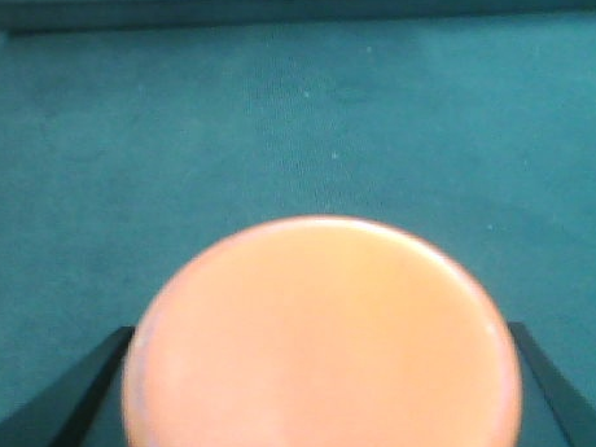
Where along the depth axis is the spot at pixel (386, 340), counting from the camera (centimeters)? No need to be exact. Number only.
9
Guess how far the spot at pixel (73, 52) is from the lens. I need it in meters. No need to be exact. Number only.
0.81
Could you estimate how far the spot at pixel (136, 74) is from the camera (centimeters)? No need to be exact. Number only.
77
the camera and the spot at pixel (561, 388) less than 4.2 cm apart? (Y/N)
N
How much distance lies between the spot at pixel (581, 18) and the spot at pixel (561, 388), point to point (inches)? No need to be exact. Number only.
34
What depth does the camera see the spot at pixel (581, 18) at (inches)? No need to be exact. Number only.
33
